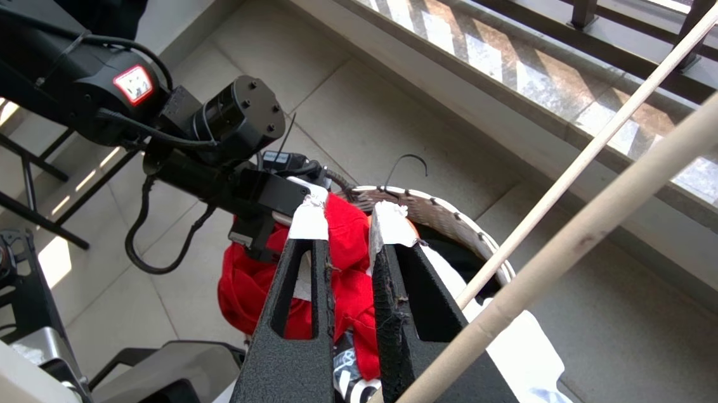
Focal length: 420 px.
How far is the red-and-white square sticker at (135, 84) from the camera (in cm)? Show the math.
Real span ≈ 2.3 cm
Edge pixels: (126, 71), (145, 98)
Span in pixels = √((145 - 126)² + (98 - 71)²) = 33 px
Depth = focal length · real span / span in pixels = 420 · 2.3 / 33 = 29.3 cm
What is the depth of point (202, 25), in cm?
143.6
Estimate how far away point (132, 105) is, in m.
0.305
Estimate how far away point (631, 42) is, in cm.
49.1
